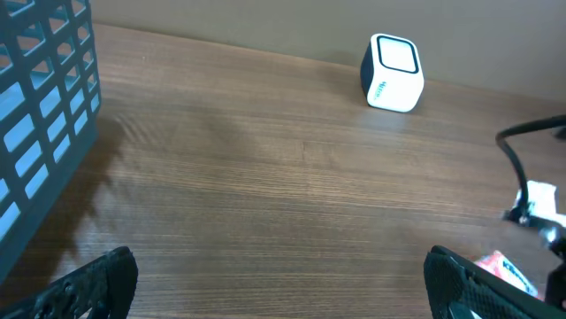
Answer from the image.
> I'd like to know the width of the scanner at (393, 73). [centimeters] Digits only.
11.1
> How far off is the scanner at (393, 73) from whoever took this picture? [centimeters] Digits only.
46.6
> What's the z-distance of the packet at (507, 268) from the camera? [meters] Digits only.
0.258
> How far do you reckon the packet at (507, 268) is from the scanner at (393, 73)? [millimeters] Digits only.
318
